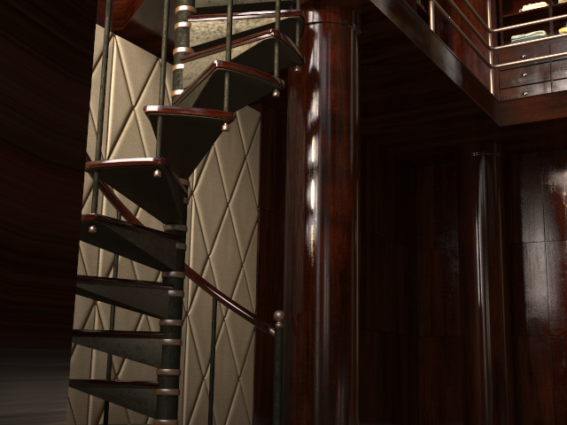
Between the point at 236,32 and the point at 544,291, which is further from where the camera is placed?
the point at 544,291

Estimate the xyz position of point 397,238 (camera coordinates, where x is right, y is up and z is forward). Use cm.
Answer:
(77, -18, 531)

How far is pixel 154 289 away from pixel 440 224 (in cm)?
326

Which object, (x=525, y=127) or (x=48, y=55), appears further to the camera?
(x=525, y=127)

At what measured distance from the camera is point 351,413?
9.78 feet

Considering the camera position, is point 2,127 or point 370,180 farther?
point 370,180

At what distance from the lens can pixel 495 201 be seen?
5043 mm

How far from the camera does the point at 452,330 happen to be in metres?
5.36

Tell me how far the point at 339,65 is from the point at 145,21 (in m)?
0.89

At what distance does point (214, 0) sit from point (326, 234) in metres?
1.00

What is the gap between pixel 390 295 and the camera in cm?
514

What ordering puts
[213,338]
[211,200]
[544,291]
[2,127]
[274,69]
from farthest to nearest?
1. [544,291]
2. [211,200]
3. [213,338]
4. [274,69]
5. [2,127]

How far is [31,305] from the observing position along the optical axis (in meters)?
1.36

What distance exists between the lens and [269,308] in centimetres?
430

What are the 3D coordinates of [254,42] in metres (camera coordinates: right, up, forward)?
(-0.10, 0.59, 2.69)

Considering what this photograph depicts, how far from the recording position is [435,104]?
4425mm

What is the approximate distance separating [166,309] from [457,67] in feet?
7.43

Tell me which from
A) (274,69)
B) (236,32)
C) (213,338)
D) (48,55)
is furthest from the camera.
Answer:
(213,338)

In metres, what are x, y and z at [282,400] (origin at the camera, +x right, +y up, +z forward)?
(-0.01, -0.71, 2.95)

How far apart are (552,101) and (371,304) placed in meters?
1.62

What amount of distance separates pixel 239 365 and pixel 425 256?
6.64 ft

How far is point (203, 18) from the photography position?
2918 mm

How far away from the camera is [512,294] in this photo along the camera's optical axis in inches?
205
